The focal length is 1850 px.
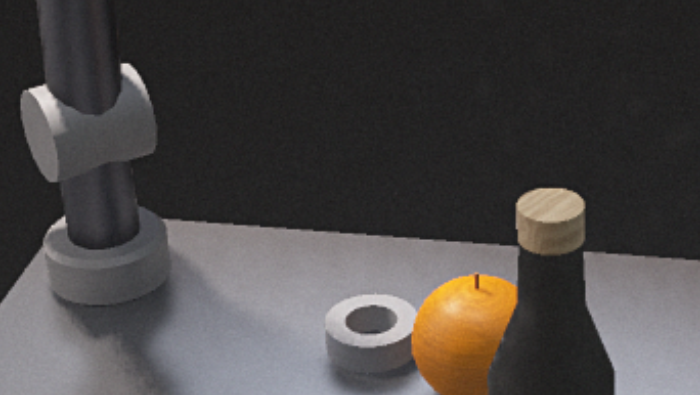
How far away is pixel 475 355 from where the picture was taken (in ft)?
3.392

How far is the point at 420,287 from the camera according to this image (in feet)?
3.900

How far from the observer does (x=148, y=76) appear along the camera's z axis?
2967mm

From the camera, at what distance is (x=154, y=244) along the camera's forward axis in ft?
3.905

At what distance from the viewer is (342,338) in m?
1.111

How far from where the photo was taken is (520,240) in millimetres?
820

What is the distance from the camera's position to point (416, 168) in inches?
104.80

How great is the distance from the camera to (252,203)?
102.47 inches
